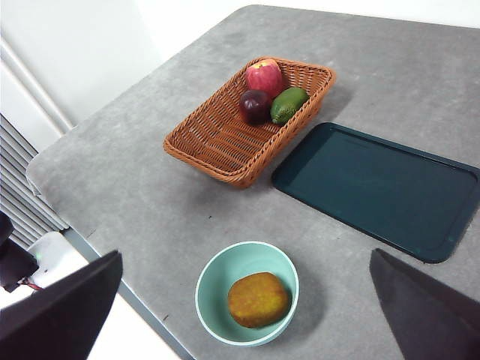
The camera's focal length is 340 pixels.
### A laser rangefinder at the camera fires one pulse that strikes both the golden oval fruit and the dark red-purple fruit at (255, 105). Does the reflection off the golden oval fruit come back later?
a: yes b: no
b

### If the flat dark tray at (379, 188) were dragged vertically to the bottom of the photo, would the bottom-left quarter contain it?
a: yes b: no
b

